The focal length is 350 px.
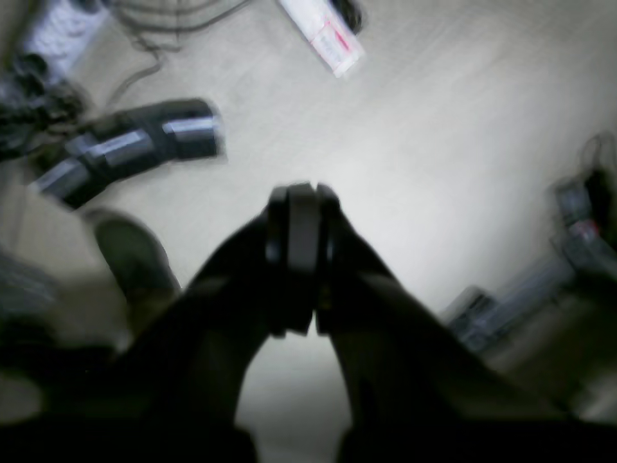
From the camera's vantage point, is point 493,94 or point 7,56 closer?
point 7,56

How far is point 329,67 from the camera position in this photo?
634mm

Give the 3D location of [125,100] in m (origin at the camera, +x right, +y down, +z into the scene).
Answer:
(-0.313, -0.224, 0.588)

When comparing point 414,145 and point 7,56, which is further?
point 414,145

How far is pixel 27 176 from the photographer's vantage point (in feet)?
1.939

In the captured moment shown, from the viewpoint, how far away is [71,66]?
0.542 metres

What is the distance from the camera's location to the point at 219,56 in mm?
588

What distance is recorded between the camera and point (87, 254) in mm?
692

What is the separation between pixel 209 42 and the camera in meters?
0.575

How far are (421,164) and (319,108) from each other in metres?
0.256

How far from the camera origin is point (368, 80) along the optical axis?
2.148ft

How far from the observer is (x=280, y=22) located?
1.912 ft

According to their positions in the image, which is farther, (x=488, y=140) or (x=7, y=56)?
(x=488, y=140)

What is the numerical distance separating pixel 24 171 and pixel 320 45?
557mm

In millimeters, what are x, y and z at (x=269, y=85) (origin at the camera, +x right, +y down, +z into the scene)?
(-70, -261, 628)

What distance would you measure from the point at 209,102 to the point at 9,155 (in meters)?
0.347

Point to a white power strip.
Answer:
(322, 36)

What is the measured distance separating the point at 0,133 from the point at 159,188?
0.841 feet
